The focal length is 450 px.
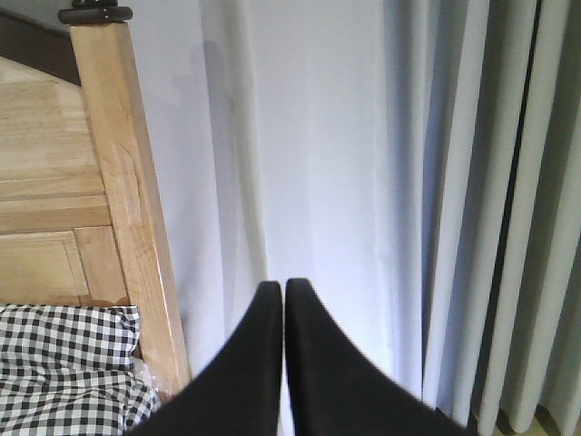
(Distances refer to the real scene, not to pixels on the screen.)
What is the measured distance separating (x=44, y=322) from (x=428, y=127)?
0.741 metres

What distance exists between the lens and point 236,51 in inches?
27.60

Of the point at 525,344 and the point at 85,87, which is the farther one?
the point at 525,344

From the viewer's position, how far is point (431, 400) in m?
1.060

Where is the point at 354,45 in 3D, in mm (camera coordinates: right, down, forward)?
(115, -242, 722)

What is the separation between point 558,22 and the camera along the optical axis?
76.6 centimetres

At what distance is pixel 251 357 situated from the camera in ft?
0.266

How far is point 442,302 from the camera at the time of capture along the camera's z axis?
0.960 meters

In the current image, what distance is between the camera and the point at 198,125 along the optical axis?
0.788 m

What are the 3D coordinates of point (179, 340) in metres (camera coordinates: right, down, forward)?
(-0.182, 0.251, 0.801)

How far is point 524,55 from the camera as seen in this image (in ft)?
2.573

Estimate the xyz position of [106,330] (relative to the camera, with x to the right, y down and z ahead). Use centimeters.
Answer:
(-28.2, 21.2, 73.0)

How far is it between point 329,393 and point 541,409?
4.579ft

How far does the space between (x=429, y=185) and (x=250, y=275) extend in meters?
0.397

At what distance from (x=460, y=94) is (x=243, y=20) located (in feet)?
1.333

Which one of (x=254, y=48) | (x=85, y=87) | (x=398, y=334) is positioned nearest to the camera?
(x=85, y=87)

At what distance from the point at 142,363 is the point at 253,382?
770mm

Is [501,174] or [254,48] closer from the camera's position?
[254,48]

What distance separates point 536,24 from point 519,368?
0.758 m

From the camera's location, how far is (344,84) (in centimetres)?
74.0

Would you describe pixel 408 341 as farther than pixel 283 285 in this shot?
Yes

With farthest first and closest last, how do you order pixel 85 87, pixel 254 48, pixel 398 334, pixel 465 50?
1. pixel 398 334
2. pixel 465 50
3. pixel 254 48
4. pixel 85 87

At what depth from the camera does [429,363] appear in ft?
3.337
